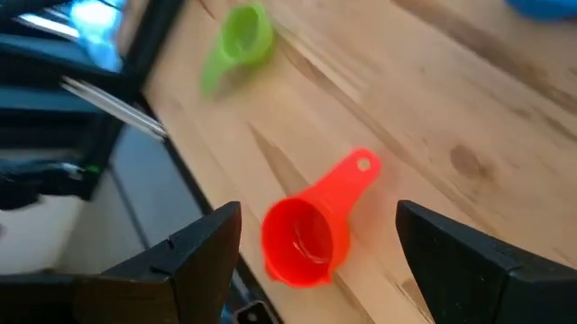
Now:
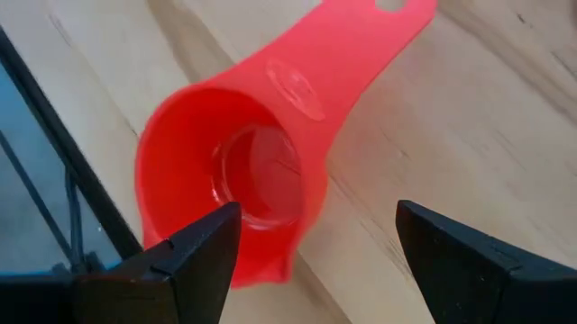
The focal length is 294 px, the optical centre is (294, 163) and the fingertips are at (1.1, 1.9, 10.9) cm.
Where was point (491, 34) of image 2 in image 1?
[420, 167]
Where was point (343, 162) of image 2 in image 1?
[360, 228]
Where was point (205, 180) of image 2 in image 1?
[290, 238]
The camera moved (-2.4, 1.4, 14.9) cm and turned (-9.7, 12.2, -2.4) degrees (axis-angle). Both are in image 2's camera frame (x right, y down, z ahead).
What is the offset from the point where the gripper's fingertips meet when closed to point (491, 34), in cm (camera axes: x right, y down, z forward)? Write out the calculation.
Match in image 1: (420, 167)
Lens distortion: small
Corrected for the turn = (420, 167) rotated by (9.7, -12.2, 2.4) degrees = (353, 122)
Disparity in x = 353 - 491 = -138 px
Pixels from centre = 353 - 294 = 59 px
Depth = (focal length * move right - pixels from centre * move ahead) / disparity = (294 * (-2.4) - 59 * 14.9) / (-138) = (-705.6 - 879.1) / (-138) = -1584.7 / (-138) = 11.5 cm
Right of the camera = (x - centre x) * depth / focal length = (491 - 294) * 11.5 / 294 = 7.7 cm
Down from the camera = (y - centre y) * depth / focal length = (34 - 163) * 11.5 / 294 = -5.0 cm
Offset = (right, down, depth) - fingertips = (7.7, -5.0, 11.5) - (1.1, 1.9, 10.9) = (6.6, -6.9, 0.6) cm
Between the fingers? no
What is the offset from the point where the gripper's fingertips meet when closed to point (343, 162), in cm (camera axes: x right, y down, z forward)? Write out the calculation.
Match in image 1: (360, 228)
Lens distortion: small
Corrected for the turn = (360, 228) rotated by (9.7, -12.2, 2.4) degrees = (294, 177)
Disparity in x = 294 - 343 = -49 px
Pixels from centre = 294 - 294 = 0 px
Depth = (focal length * move right - pixels from centre * move ahead) / disparity = (294 * (-2.4) - 0 * 14.9) / (-49) = (-705.6 - 0) / (-49) = -705.6 / (-49) = 14.4 cm
Right of the camera = (x - centre x) * depth / focal length = (343 - 294) * 14.4 / 294 = 2.4 cm
Down from the camera = (y - centre y) * depth / focal length = (162 - 163) * 14.4 / 294 = 0.0 cm
Offset = (right, down, depth) - fingertips = (2.4, 0.0, 14.4) - (1.1, 1.9, 10.9) = (1.3, -1.9, 3.5) cm
Between the fingers? no
